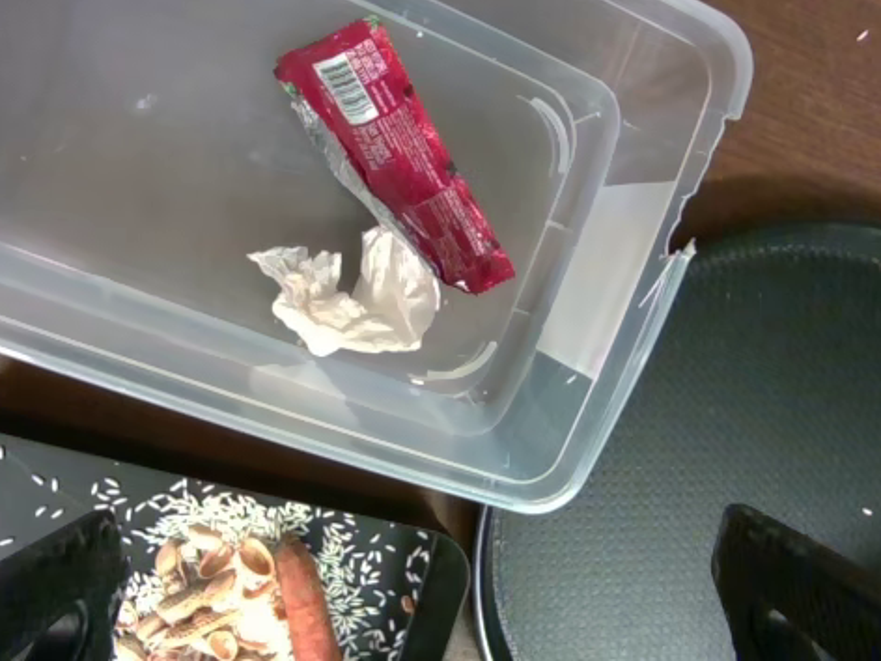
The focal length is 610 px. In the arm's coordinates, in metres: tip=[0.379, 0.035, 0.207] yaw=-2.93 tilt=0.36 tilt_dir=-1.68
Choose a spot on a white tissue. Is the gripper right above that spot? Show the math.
White tissue: pixel (376, 322)
Spot straight below the gripper: (375, 353)
Error right in the picture ≈ 0.000 m
Error up in the picture ≈ 0.015 m
Picture right, in the arm's axes = (cos(yaw), sin(yaw)) = (cos(-2.93), sin(-2.93)) = (-0.978, -0.210)
Picture up, in the arm's axes = (-sin(yaw), cos(yaw)) = (0.210, -0.978)
Move = error right · picture right + error up · picture up = 0.000 · (-0.978, -0.210) + 0.015 · (0.210, -0.978) = (0.003, -0.015) m
Goal = tip + move = (0.379, 0.035) + (0.003, -0.015) = (0.382, 0.020) m
Length of the move = √(0.003² + (-0.015)²) = 0.015 m
Lined up (within 0.02 m)? 0.015 < 0.02, so yes
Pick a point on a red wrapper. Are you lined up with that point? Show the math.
Red wrapper: pixel (342, 73)
Spot straight below the gripper: (375, 353)
Error right in the picture ≈ -0.015 m
Error up in the picture ≈ 0.125 m
Picture right, in the arm's axes = (cos(yaw), sin(yaw)) = (cos(-2.93), sin(-2.93)) = (-0.978, -0.210)
Picture up, in the arm's axes = (-sin(yaw), cos(yaw)) = (0.210, -0.978)
Move = error right · picture right + error up · picture up = -0.015 · (-0.978, -0.210) + 0.125 · (0.210, -0.978) = (0.041, -0.119) m
Goal = tip + move = (0.379, 0.035) + (0.041, -0.119) = (0.420, -0.084) m
Length of the move = √(0.041² + (-0.119)²) = 0.126 m
Lined up (within 0.02 m)? 0.126 ≥ 0.02, so no
